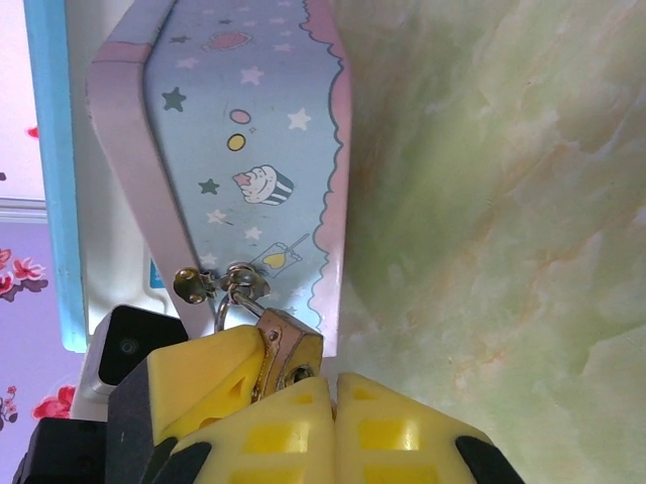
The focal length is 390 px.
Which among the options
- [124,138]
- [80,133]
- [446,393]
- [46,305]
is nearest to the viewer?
[124,138]

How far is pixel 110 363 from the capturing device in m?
0.17

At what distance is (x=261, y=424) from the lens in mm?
71

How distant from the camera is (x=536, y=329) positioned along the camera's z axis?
0.14 meters

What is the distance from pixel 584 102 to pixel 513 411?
11.2cm

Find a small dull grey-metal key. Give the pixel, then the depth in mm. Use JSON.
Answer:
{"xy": [188, 284], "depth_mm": 157}

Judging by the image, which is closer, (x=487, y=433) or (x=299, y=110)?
(x=299, y=110)

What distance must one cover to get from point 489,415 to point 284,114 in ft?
0.45

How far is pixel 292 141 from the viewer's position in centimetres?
12.2

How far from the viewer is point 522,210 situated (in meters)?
0.14

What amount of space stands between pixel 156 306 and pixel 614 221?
0.34m

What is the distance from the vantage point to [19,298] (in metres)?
0.71

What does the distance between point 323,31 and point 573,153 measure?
9.2 cm

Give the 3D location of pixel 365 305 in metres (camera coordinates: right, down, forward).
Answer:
(0.025, 0.038, 0.243)

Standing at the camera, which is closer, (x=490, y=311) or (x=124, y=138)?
(x=124, y=138)

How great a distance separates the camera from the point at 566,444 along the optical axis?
12.7 cm

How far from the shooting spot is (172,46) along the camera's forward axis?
120mm

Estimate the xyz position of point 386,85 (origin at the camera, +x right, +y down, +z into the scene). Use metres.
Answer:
(0.035, -0.092, 0.229)
